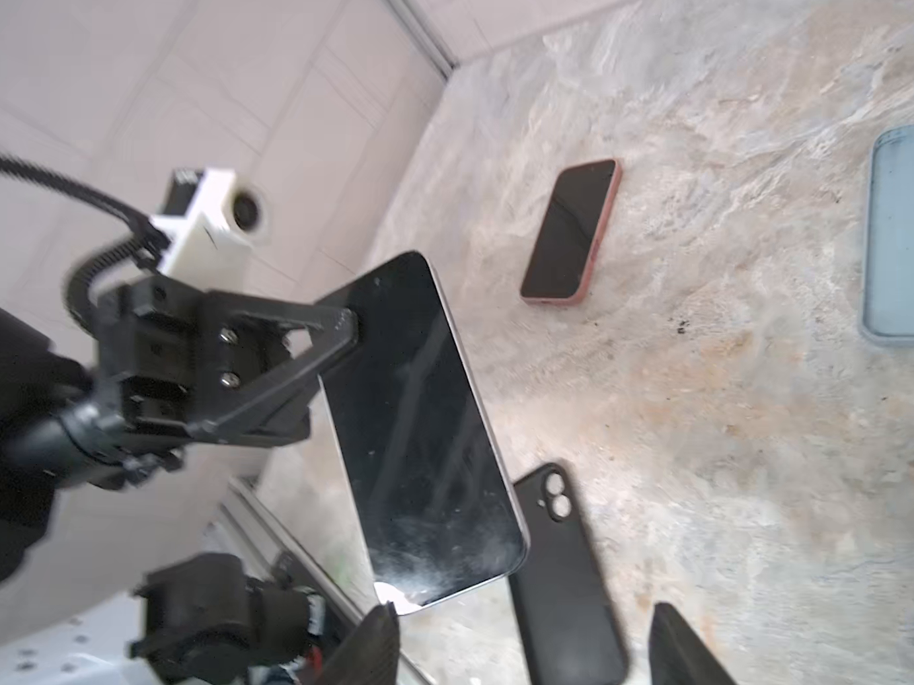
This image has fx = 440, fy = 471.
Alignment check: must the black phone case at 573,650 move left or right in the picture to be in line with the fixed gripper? Left
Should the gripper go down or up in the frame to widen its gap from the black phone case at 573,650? Up
